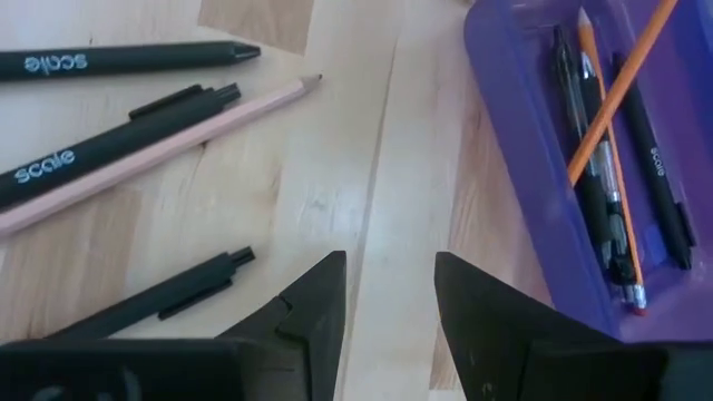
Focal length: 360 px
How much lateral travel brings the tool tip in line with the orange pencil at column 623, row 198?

0.146m to the right to line up with the orange pencil at column 623, row 198.

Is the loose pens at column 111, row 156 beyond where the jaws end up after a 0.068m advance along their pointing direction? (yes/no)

No

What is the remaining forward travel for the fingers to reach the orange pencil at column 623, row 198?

0.103m from the fingertips.

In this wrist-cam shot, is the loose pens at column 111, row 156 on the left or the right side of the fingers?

It's left for the loose pens at column 111, row 156.

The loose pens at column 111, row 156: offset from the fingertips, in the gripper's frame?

In the end effector's own frame, reaching the loose pens at column 111, row 156 takes a move of 0.103m to the left, 0.025m up and 0.037m forward.

